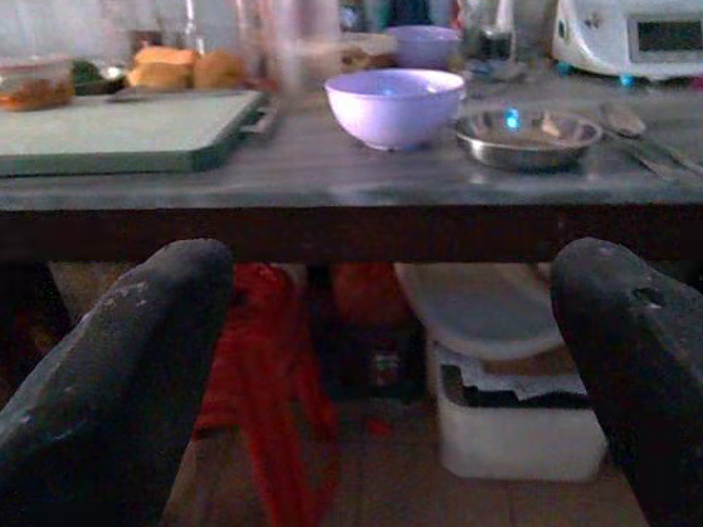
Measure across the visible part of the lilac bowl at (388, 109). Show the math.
Real size ≈ 12.2 cm
Edge pixels: (331, 109), (459, 109)
Size in pixels = 459 − 331 = 128 px
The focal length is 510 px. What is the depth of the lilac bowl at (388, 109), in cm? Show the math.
Depth = focal length × real size ÷ size in pixels = 510 × 12.2 ÷ 128 = 48.6 cm
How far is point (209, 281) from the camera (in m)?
0.090
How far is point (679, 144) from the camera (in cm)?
49.7
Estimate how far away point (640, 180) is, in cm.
41.9
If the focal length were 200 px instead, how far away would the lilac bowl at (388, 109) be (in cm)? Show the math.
Depth = focal length × real size ÷ size in pixels = 200 × 12.2 ÷ 128 = 19.1 cm
